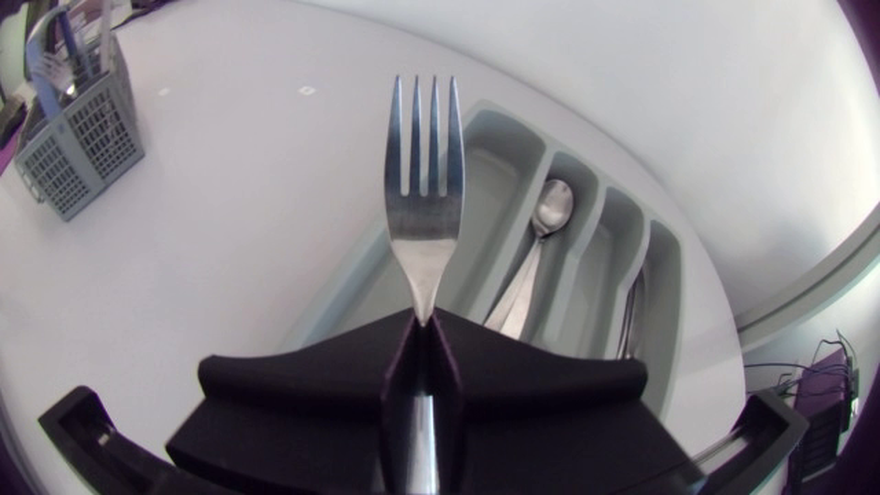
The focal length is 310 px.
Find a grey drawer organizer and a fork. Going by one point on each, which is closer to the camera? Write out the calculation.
Grey drawer organizer: pixel (615, 241), depth ≈ 29.9 cm
Fork: pixel (422, 212), depth ≈ 9.7 cm
Depths: 9.7 < 29.9
Closer to the camera: fork
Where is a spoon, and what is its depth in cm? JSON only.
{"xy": [554, 206], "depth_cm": 28.9}
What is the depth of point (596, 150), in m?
0.415
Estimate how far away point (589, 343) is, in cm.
24.0
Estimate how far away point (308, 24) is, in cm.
44.9
